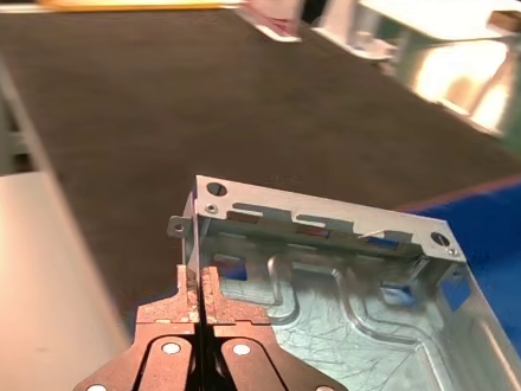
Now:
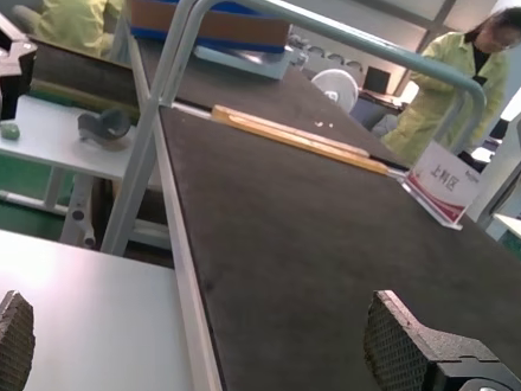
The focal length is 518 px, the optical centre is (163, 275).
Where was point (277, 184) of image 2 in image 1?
[115, 57]
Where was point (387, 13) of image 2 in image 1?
out of view
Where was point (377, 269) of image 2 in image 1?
[219, 108]
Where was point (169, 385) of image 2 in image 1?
[79, 270]
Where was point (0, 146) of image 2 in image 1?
out of view
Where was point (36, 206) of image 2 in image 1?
out of view
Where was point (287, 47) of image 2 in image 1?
out of view
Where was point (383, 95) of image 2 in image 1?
out of view
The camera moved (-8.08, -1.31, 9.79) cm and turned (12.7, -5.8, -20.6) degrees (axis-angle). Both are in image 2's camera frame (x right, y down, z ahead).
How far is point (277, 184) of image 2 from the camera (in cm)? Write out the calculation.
In image 1: (115, 57)
Lens distortion: small
Corrected for the turn = (115, 57) rotated by (-12.7, 5.8, 20.6) degrees = (223, 186)
Shift in x = 223 - 277 = -54 px
Pixels from centre = 223 - 163 = 60 px
Depth = (focal length * move right - pixels from centre * move ahead) / shift = (518 * (-8.08) - 60 * 9.79) / (-54) = (-4185.44 - 587.4) / (-54) = -4772.84 / (-54) = 88.4 cm
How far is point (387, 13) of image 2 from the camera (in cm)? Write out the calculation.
In image 1: out of view, so can't triangulate
Depth by eye: about 426.5 cm
